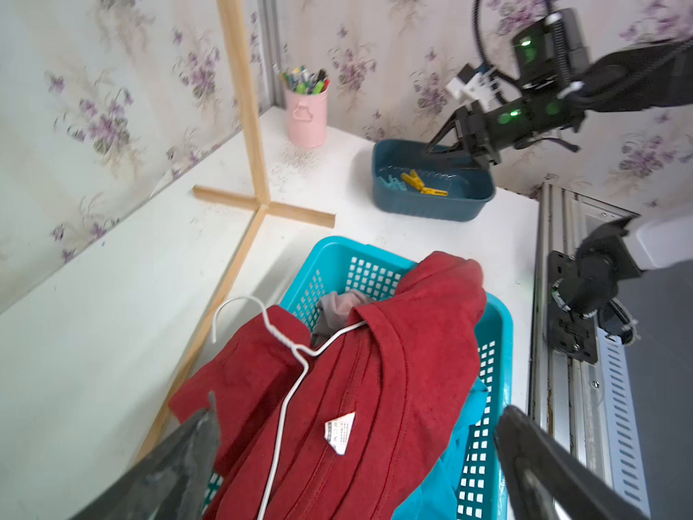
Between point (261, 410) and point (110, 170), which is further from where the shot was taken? Point (110, 170)
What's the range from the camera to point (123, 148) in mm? Approx. 519 mm
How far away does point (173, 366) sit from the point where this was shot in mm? Approx. 392 mm
